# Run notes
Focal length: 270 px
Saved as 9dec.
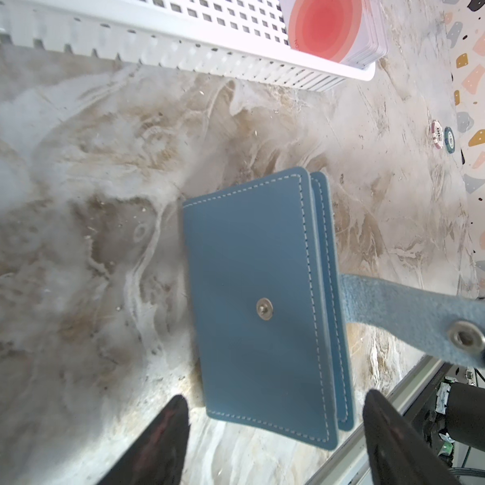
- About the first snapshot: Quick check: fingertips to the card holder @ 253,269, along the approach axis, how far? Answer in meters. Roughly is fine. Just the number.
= 0.04
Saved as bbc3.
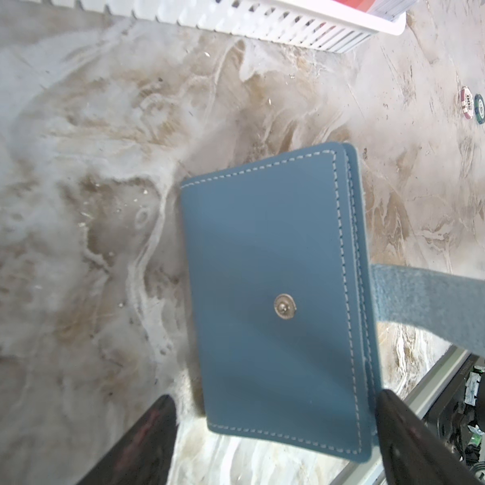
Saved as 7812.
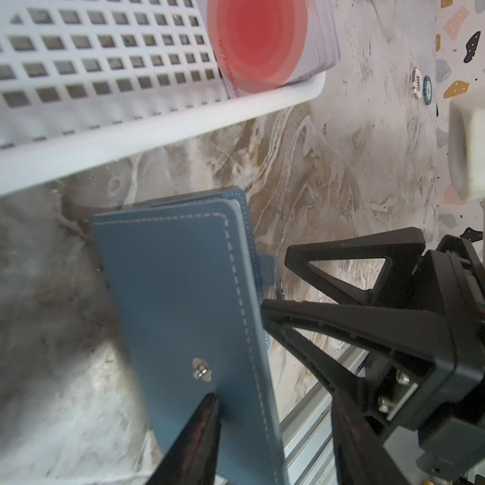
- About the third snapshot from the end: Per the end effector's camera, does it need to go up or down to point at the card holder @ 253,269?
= up
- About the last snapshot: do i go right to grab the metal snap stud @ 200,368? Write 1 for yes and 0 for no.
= 0
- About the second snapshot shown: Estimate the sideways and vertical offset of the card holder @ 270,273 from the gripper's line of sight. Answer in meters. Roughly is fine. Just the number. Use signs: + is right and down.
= 0.00, -0.04
